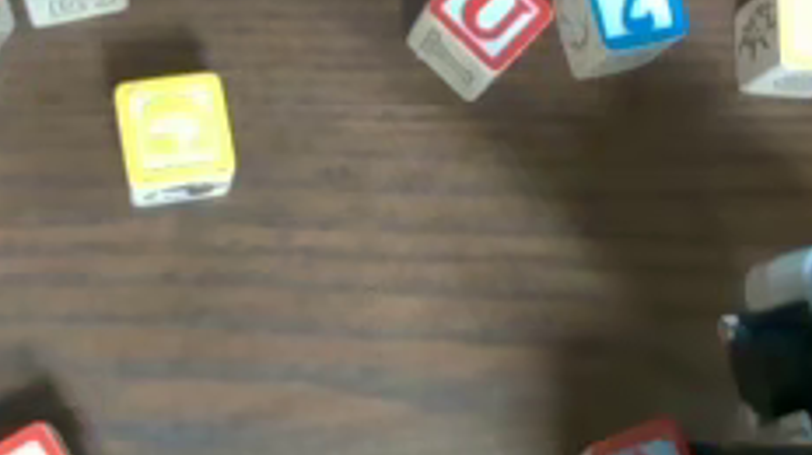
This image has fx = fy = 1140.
Is the yellow cube at pixel (176, 131) too wide relative to a 5.5 cm gripper opening? True or false? false
To sit in the horizontal centre of the image, should the yellow cube at pixel (176, 131) move right or left? right
